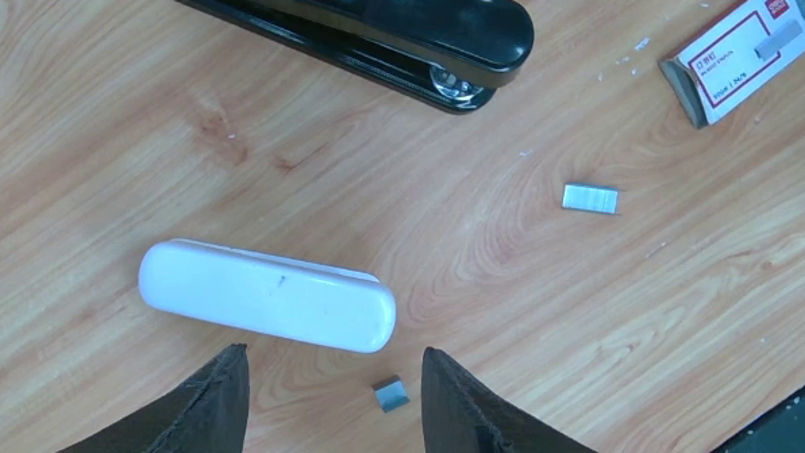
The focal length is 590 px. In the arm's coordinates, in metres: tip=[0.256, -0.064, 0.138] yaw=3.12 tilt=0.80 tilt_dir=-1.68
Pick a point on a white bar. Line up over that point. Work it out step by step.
White bar: at (262, 292)
Spot straight below the gripper: (313, 314)
Error right in the image ≈ -0.020 m
Error up in the image ≈ 0.008 m
Image right, in the arm's axes = (cos(yaw), sin(yaw)) = (cos(3.12), sin(3.12)) = (-1.000, 0.022)
Image up, in the arm's axes = (-sin(yaw), cos(yaw)) = (-0.022, -1.000)
Move = error right * image right + error up * image up = -0.020 * (-1.000, 0.022) + 0.008 * (-0.022, -1.000) = (0.020, -0.008) m
New position = tip + move = (0.256, -0.064) + (0.020, -0.008) = (0.276, -0.072) m
Length of the move = sqrt(0.020^2 + (-0.008)^2) = 0.022 m
Lined up before the move (within 0.02 m)? 0.022 >= 0.02, so no
